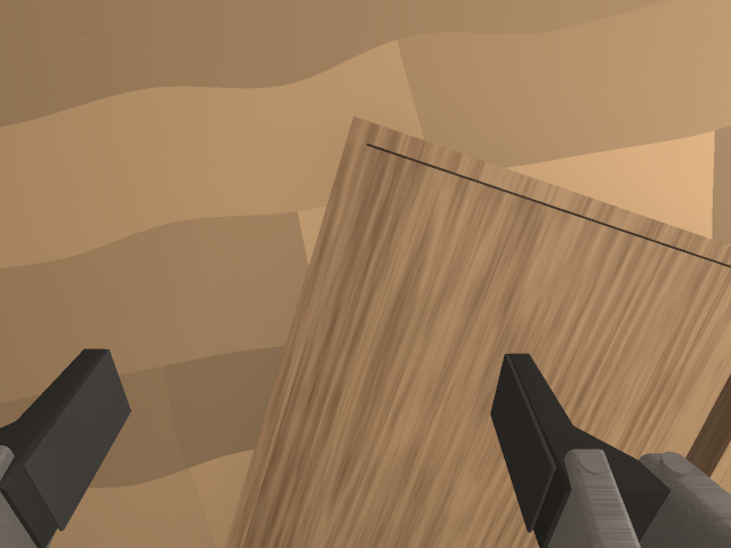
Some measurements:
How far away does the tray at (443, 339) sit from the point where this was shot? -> 19.6 centimeters, roughly.
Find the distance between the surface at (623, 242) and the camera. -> Roughly 19.0 centimeters from the viewpoint.
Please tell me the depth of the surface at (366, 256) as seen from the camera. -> Maybe 18.5 centimeters.
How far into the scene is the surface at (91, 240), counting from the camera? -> I'd estimate 17.9 centimeters.
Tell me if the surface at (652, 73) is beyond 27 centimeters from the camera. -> nope
